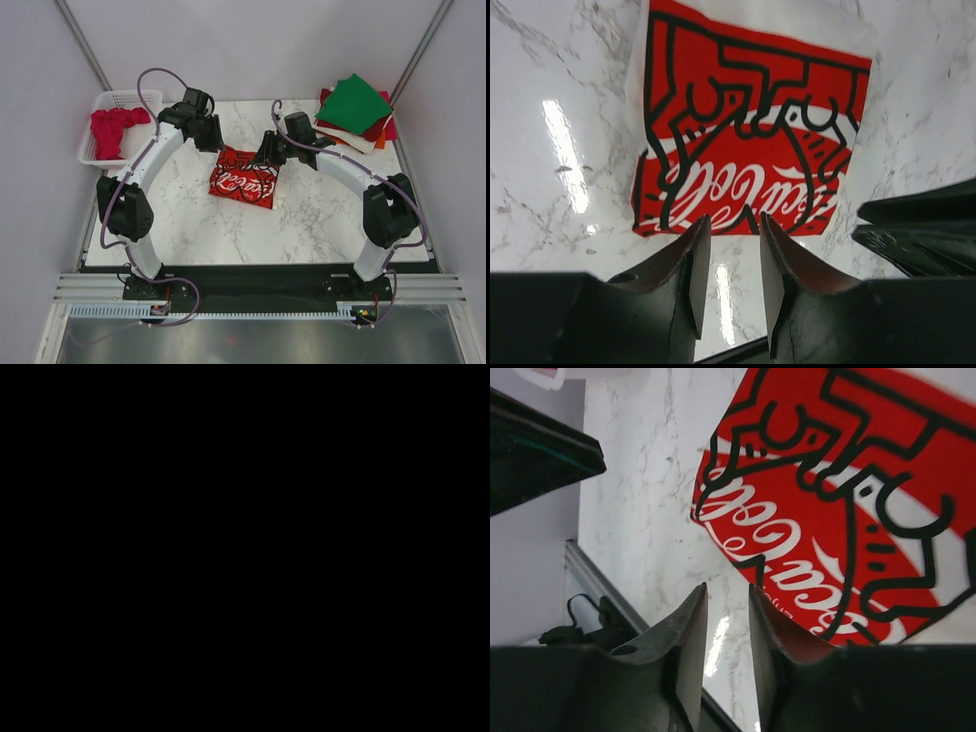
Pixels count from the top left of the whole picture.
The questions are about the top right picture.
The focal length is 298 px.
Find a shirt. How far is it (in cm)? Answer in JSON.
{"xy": [748, 159], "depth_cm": 29.0}
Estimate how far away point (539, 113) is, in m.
0.247
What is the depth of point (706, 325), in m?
0.400
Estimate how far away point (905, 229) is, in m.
0.185
